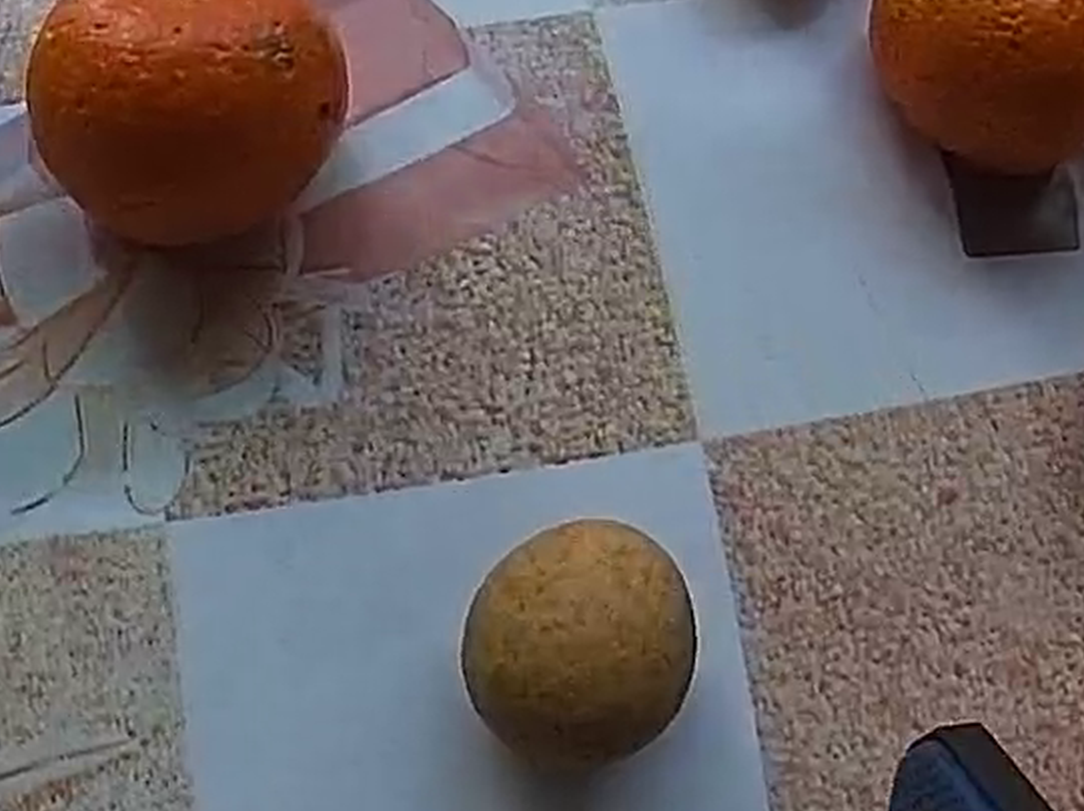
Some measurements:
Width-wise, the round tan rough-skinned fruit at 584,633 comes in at 2.5 centimetres.
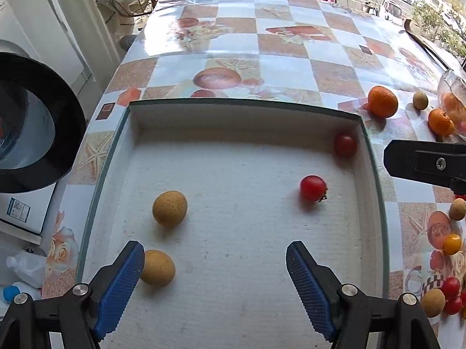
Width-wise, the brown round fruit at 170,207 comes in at 2.6 centimetres.
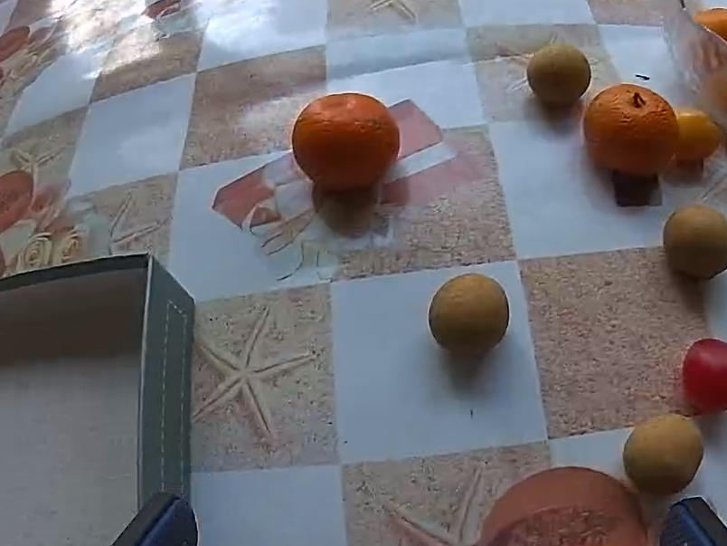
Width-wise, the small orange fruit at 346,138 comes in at 3.8 centimetres.
